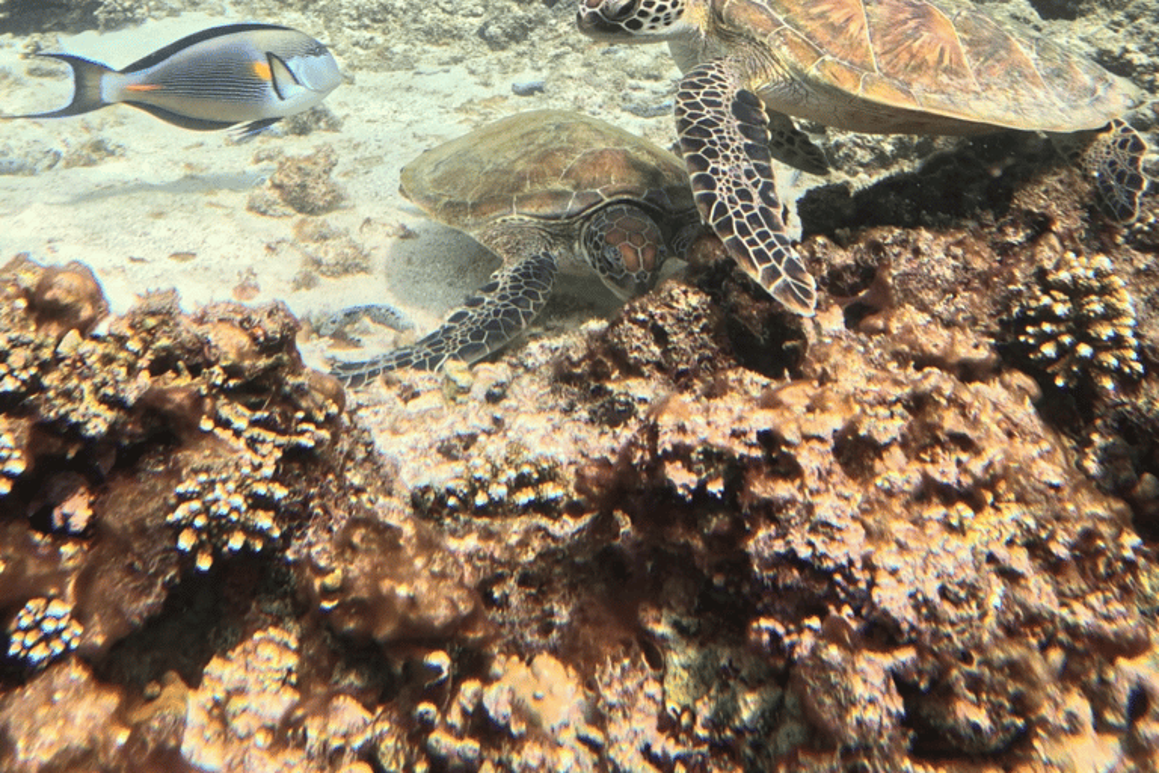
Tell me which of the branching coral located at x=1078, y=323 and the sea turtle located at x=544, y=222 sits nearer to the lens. The branching coral
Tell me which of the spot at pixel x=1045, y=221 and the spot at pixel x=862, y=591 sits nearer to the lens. The spot at pixel x=862, y=591
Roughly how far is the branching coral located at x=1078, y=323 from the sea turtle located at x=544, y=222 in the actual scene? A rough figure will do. Approx. 0.86 m
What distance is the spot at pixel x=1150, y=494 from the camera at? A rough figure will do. Approx. 0.65 m
